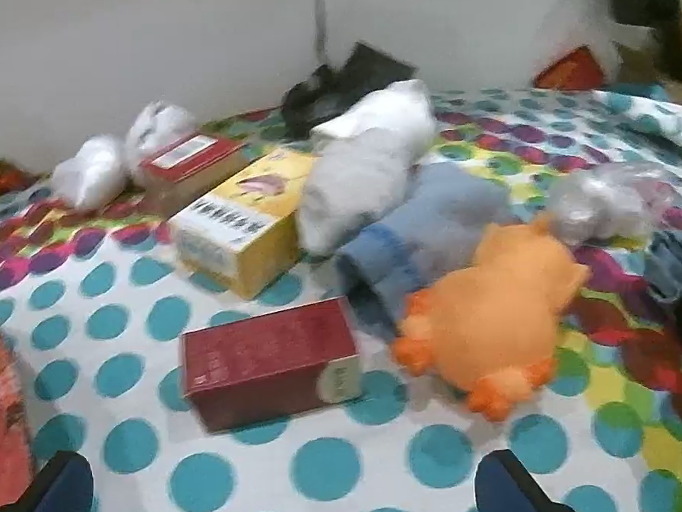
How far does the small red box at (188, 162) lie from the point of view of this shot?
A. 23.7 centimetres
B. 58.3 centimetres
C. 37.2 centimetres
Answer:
A
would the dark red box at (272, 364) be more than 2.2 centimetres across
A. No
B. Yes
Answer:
B
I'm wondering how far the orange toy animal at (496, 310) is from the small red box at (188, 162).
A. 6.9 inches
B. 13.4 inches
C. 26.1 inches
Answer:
A
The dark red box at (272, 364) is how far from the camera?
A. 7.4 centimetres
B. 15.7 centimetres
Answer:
B
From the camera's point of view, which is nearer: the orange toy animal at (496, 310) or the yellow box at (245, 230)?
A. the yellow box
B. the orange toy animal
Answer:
B
